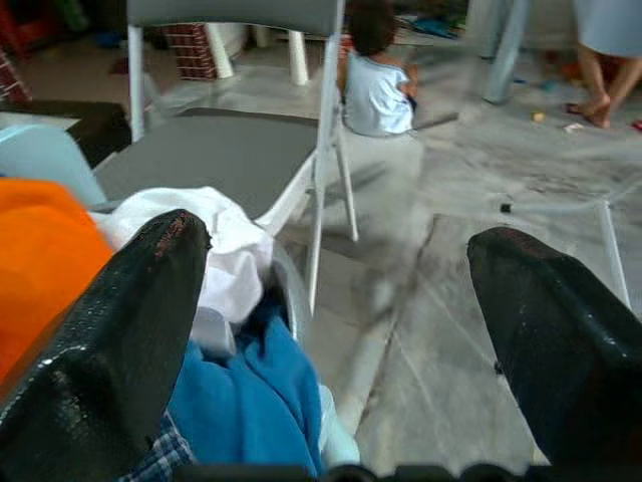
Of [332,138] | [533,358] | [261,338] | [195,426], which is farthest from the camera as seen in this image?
[332,138]

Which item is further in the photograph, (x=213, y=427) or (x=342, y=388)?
(x=342, y=388)

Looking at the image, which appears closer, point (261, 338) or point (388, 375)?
point (261, 338)

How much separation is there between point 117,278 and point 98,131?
92.4cm

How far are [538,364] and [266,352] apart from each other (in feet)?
0.622

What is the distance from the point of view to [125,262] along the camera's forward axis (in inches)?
2.80

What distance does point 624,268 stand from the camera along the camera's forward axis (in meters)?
1.020

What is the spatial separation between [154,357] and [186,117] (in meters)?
0.923

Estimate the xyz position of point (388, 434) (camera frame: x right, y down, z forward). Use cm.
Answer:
(13.4, 39.1, 80.6)

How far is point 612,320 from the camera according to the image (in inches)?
2.48

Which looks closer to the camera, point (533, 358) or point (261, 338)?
point (533, 358)

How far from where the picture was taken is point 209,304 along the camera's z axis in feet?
0.803

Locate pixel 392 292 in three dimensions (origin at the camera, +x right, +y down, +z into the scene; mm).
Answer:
(182, 141, 1038)

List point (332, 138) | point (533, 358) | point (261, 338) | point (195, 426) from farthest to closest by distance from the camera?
point (332, 138)
point (261, 338)
point (195, 426)
point (533, 358)

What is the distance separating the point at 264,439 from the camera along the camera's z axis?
0.612ft

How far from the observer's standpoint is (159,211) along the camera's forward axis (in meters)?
0.274

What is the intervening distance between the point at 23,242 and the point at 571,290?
199 millimetres

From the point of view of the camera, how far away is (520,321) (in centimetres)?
8.0

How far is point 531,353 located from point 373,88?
56.06 inches

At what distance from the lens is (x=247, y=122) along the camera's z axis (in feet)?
2.860

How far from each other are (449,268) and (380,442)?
479 millimetres

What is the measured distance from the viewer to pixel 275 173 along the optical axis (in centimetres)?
71.7

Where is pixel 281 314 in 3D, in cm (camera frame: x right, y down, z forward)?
(-2.8, 5.4, 28.3)
